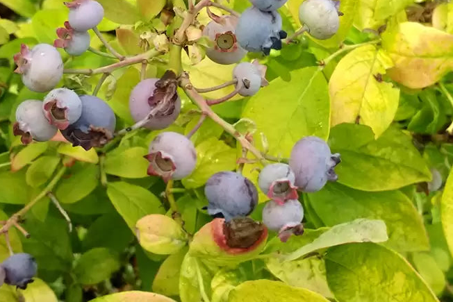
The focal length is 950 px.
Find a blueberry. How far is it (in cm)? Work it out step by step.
Pixel: (313, 163)
Edges: (309, 135), (316, 191)
Size in the image = √((316 − 309)² + (191 − 135)²) = 56 px
Actual size ≈ 1.3 cm
Distance = focal length × actual size ÷ size in the image = 950 × 1.3 ÷ 56 = 22.1 cm
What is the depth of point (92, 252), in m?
0.305
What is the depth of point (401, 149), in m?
0.267
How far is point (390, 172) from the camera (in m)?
0.264
